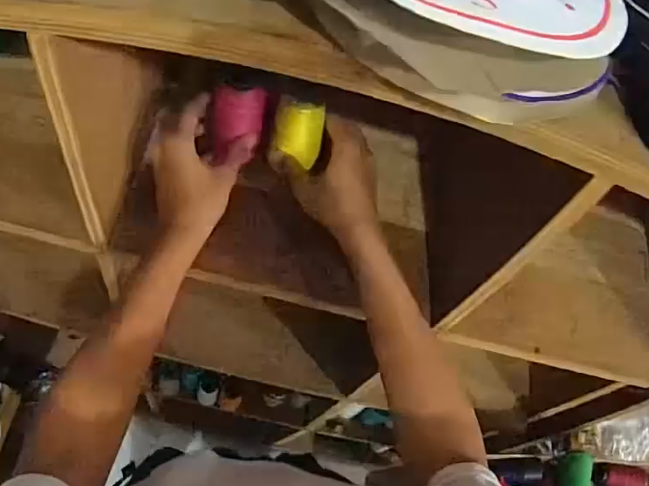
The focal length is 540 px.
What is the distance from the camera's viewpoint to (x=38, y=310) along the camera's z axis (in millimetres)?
753

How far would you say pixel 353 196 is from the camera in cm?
47.2

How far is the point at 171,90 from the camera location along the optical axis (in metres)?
0.571

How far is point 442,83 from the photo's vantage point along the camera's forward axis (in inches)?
8.45

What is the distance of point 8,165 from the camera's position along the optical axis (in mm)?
526

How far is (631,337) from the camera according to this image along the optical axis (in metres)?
0.577

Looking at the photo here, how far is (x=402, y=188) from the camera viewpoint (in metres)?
0.583
